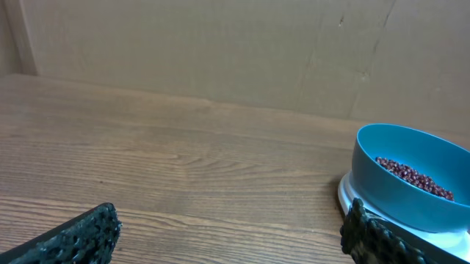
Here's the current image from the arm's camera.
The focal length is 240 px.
Q: Robot, how far forward along the tool axis is the scale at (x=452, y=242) from your fingertips? Report lengths in mm.
A: 122 mm
Q: Which way is the scale from the gripper, left or right?
A: right
Q: How far in front of the tool tip does the teal bowl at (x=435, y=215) sit along the tool axis, ignoring sideways offset? Report lengths in mm.
A: 112 mm
Q: Looking at the gripper, is the teal bowl off to its left or its right?
A: right
Q: Vertical misalignment, gripper frame, to the scale: how much and which way? Report lengths in mm.
A: down 165 mm
